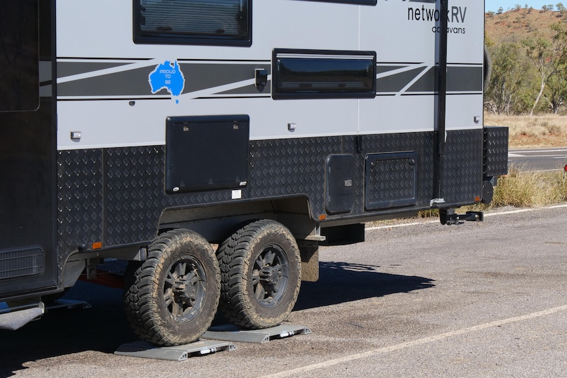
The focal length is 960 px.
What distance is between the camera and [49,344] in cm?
776

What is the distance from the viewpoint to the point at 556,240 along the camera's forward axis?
43.8 ft

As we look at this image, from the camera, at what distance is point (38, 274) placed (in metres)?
6.37

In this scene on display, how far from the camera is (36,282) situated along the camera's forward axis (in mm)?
6375

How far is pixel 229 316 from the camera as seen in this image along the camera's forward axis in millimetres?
7820

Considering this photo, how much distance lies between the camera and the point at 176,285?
7.34 meters

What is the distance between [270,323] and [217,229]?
35.0 inches

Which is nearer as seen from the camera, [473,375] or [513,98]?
[473,375]

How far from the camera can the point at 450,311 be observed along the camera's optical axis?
29.0ft

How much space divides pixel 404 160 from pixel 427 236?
501 cm

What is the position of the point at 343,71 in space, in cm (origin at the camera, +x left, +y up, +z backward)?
(-52, 102, -837)

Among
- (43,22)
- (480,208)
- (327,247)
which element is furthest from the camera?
(480,208)

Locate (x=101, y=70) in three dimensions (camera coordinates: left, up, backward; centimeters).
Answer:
(126, 82, -667)

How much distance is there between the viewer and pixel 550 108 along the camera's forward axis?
61.4m

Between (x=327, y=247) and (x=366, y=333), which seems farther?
(x=327, y=247)

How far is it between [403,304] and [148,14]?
393 cm

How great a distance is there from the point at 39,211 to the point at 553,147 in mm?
33941

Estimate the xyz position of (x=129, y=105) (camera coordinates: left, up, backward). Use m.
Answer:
(1.10, 0.59, -6.85)

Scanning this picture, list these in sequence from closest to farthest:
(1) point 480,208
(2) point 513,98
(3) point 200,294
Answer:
1. (3) point 200,294
2. (1) point 480,208
3. (2) point 513,98

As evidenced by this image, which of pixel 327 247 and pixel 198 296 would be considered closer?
pixel 198 296

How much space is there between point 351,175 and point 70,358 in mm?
2856

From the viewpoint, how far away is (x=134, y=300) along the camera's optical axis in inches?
279

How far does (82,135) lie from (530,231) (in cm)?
920
